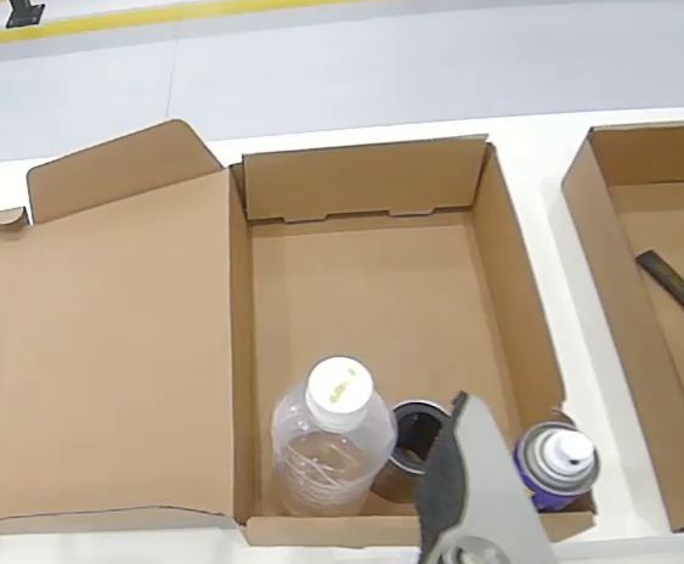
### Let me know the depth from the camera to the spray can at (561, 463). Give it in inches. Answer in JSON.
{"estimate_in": 13.6}

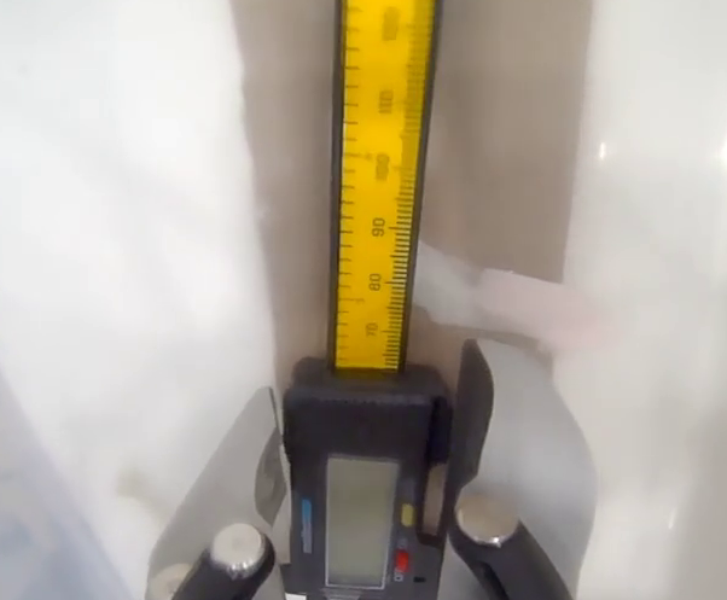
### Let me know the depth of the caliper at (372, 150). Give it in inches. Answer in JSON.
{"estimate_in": 3.9}

